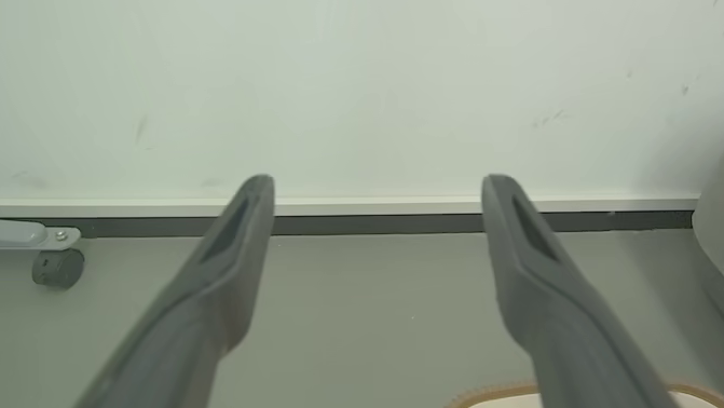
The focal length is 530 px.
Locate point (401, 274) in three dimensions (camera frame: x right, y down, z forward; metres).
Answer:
(0.062, 0.104, 0.779)

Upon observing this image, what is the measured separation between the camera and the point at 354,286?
76.0 cm

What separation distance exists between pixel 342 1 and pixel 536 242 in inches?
23.22

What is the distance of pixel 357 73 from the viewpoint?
0.685 metres

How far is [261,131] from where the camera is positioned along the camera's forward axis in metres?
0.727

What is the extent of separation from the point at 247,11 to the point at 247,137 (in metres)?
0.176

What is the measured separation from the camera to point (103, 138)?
0.723m

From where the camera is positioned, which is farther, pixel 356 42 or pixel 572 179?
pixel 572 179

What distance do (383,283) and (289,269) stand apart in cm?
14.0

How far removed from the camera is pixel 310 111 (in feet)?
2.343

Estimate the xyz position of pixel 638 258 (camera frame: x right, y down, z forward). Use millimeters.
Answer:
(437, 86, 808)

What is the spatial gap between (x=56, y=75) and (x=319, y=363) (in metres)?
0.501

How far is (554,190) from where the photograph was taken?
80.5 centimetres

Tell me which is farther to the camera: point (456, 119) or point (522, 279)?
point (456, 119)

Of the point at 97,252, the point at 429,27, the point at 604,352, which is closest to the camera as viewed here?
the point at 604,352

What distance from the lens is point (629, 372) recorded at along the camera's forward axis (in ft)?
0.239

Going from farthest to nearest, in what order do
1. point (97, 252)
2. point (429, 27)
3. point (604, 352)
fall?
point (97, 252), point (429, 27), point (604, 352)

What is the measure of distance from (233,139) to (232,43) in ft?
0.453

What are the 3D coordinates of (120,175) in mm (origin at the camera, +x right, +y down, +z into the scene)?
(-347, -42, 758)

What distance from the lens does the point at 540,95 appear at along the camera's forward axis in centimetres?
71.1

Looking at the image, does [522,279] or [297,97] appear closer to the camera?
[522,279]

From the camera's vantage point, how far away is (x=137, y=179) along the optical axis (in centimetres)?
76.4

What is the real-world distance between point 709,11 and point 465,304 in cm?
51.1
